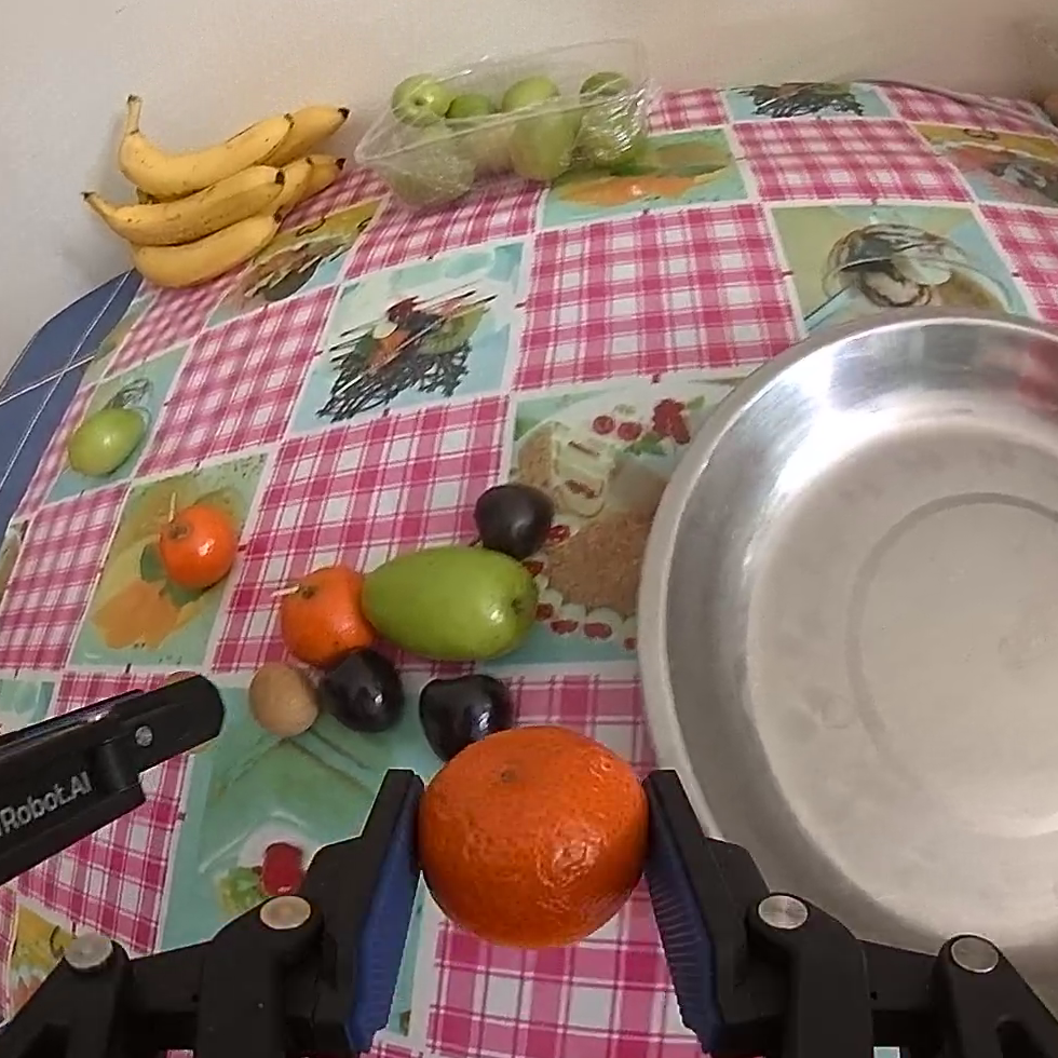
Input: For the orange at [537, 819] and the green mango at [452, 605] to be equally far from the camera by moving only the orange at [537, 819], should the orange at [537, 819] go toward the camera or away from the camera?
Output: away from the camera
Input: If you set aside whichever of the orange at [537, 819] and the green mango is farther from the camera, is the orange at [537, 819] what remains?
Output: yes
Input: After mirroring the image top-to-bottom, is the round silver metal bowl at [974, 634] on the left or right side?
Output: right
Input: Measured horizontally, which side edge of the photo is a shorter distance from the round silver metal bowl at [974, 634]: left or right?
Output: right
